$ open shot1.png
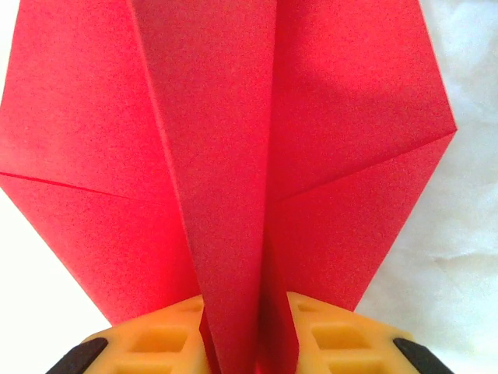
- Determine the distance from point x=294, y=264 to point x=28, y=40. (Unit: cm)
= 9.5
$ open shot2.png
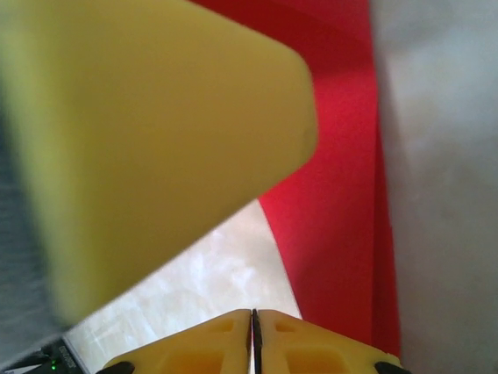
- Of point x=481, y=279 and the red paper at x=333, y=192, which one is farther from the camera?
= red paper at x=333, y=192
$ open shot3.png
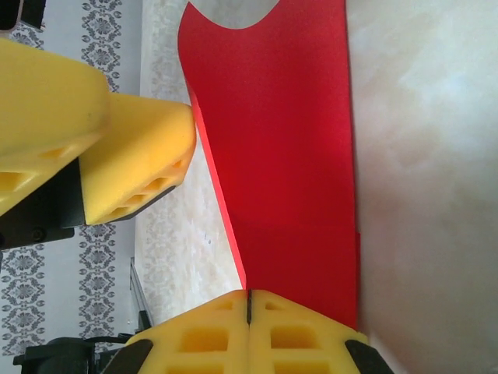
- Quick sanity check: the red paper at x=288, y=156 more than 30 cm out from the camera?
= no
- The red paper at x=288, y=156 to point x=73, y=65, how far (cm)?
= 7.3
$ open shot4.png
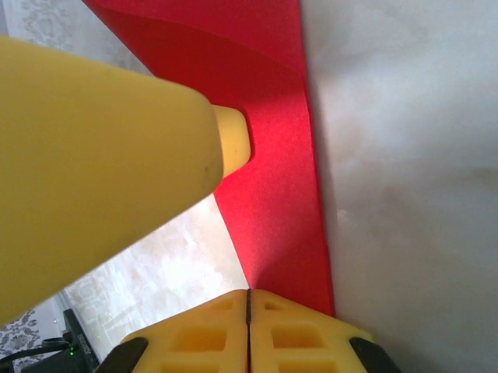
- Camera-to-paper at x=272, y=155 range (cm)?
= 7.9
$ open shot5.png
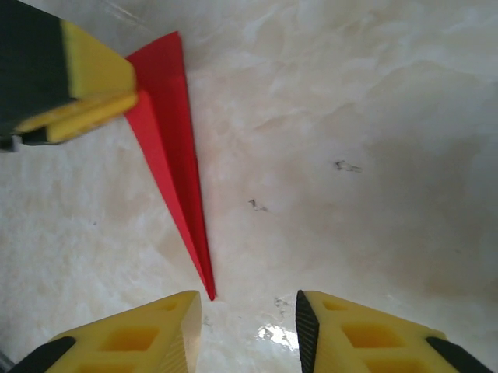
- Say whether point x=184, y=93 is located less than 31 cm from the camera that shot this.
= yes
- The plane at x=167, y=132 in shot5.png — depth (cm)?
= 21.4
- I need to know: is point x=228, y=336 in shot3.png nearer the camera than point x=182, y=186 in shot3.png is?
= yes
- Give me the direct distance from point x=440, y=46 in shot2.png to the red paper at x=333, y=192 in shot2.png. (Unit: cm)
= 3.9
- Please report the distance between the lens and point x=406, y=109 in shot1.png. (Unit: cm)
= 7.9
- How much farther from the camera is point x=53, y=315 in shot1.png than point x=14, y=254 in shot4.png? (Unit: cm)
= 7.3
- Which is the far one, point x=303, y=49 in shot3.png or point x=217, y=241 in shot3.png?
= point x=217, y=241 in shot3.png
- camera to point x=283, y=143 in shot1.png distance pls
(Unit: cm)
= 8.2
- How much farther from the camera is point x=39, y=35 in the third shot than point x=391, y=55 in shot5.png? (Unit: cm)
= 42.5
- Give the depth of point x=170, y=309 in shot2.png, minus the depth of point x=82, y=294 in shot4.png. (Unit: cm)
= -18.1
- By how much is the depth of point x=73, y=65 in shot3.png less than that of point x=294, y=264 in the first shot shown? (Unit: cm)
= 2.1
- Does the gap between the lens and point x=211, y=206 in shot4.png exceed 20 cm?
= no
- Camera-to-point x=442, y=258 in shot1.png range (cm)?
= 8.6
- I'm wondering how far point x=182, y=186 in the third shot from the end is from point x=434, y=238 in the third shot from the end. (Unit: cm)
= 24.4
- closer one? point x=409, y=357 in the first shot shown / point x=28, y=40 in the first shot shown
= point x=409, y=357 in the first shot shown
